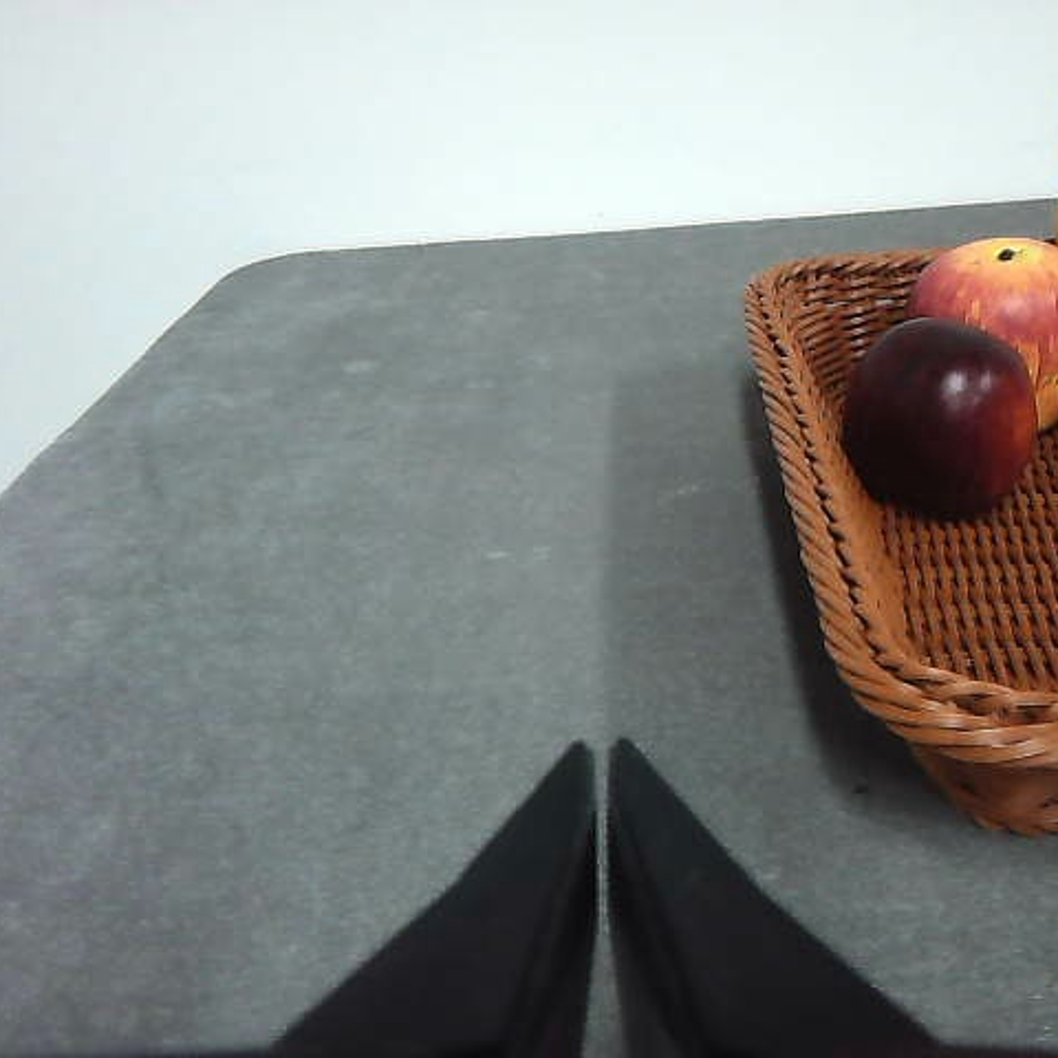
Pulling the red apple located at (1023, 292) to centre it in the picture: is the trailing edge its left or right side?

right

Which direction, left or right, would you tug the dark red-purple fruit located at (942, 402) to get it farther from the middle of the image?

right

